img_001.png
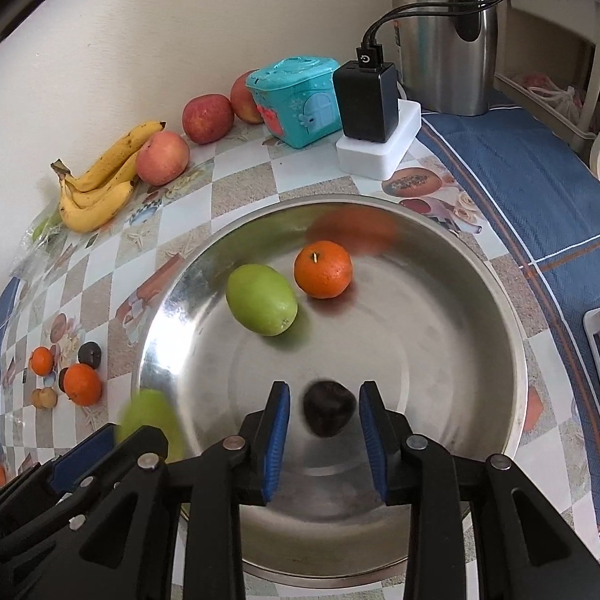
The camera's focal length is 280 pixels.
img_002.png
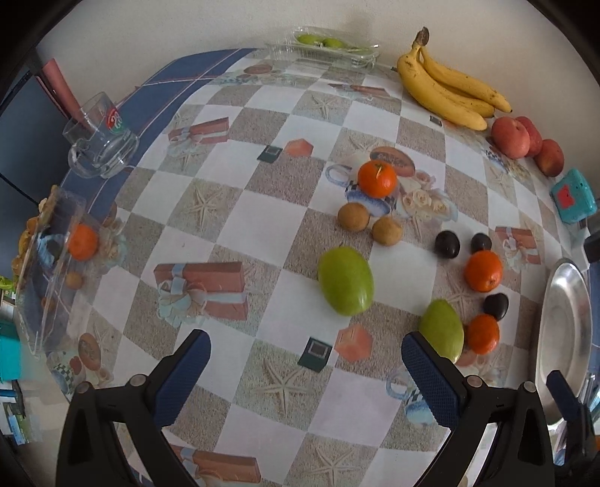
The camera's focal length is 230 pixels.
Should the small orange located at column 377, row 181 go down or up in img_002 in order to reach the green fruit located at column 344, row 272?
Down.
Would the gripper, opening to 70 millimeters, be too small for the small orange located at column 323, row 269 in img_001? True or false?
False.
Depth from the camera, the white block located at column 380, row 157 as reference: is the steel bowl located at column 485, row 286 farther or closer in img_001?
Closer.
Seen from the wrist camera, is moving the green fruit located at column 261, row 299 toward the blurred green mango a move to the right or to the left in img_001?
Left.
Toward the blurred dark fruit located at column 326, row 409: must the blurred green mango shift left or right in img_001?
Right.
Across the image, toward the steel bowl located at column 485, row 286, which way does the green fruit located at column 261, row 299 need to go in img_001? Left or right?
Right.
